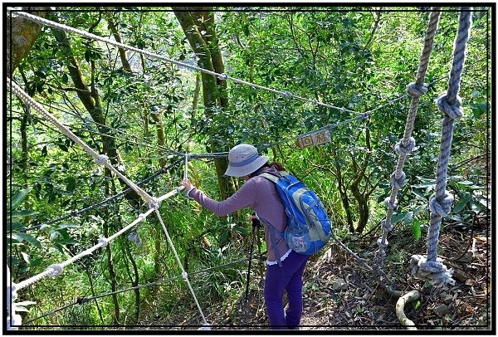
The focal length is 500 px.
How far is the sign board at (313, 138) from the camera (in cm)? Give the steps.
Edge pixels: (296, 144), (330, 135)
True span ~ 15.9 cm
Apparent span = sqrt((330 - 296)**2 + (144 - 135)**2) = 35 px
Depth = focal length * true span / apparent span = 500 * 15.9 / 35 = 227.1 cm
